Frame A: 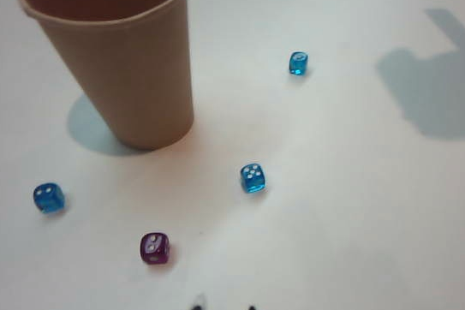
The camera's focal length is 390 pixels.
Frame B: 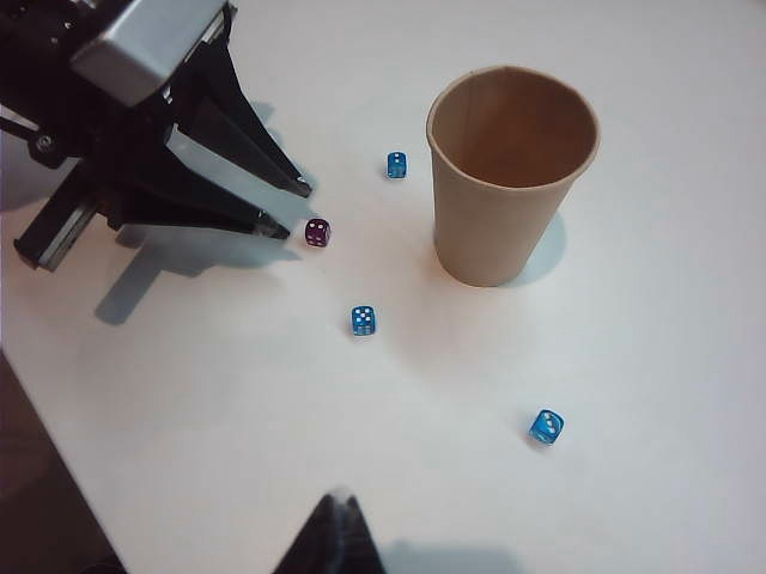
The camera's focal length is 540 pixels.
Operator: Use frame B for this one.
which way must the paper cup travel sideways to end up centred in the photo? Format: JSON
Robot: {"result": "left"}
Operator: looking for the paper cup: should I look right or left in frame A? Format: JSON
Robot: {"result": "left"}
